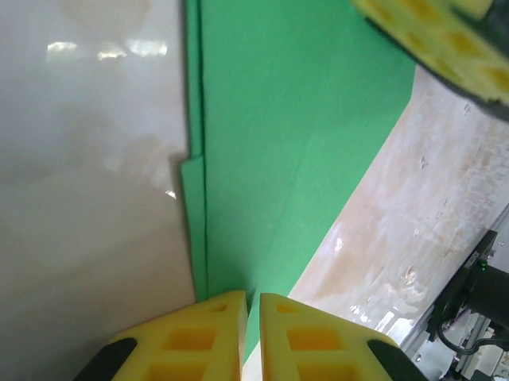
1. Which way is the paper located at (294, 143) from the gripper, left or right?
right
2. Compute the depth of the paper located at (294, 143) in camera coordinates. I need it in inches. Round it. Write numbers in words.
three inches
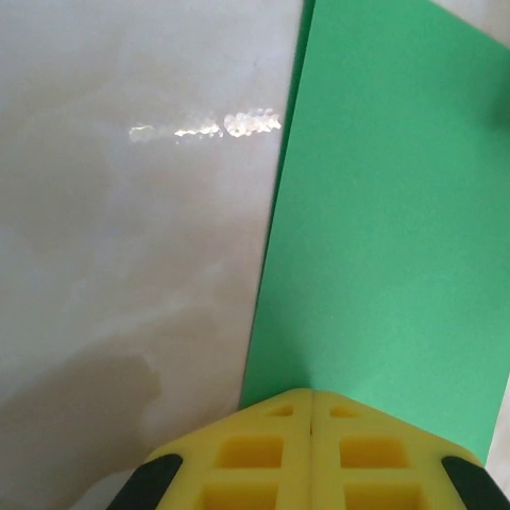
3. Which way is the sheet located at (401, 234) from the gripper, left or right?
right
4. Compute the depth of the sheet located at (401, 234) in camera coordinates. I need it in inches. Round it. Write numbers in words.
four inches
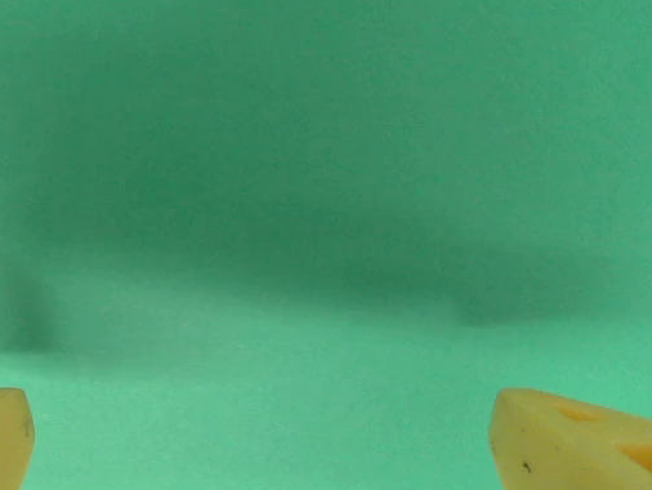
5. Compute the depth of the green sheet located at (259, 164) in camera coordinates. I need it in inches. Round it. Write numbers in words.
four inches
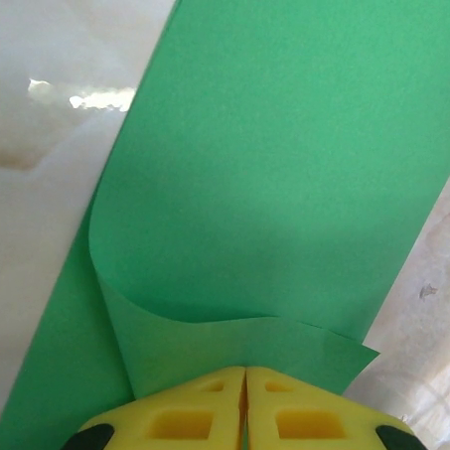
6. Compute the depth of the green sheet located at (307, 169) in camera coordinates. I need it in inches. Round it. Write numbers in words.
three inches
